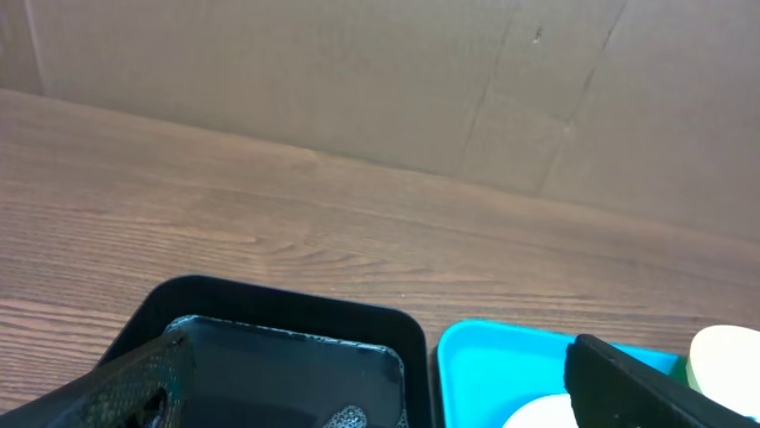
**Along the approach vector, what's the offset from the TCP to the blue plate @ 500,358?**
Estimated 165 mm.

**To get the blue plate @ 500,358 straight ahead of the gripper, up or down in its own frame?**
You'd move down.

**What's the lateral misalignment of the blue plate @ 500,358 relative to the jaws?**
100 mm right, more or less.

